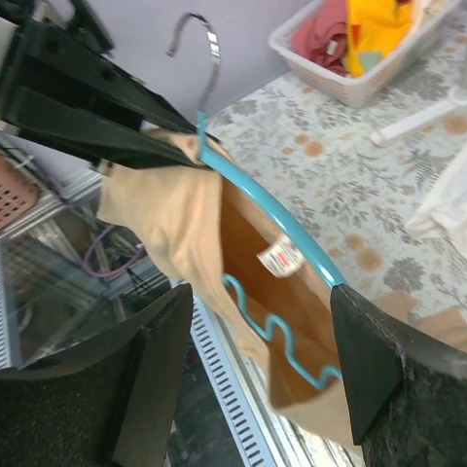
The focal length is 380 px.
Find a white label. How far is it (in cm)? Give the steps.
Pixel: (282, 258)
Opposite edges: (271, 245), (293, 273)
Size in pixels = √((293 - 271)² + (273 - 245)²) = 36 px
Actual size ≈ 2.4 cm
Distance from the camera = focal length × actual size / size in pixels = 380 × 2.4 / 36 = 25.3 cm
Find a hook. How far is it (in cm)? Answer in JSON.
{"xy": [180, 23], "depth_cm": 74.7}
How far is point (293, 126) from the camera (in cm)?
80.2
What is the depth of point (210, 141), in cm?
25.6
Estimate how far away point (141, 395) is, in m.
0.087
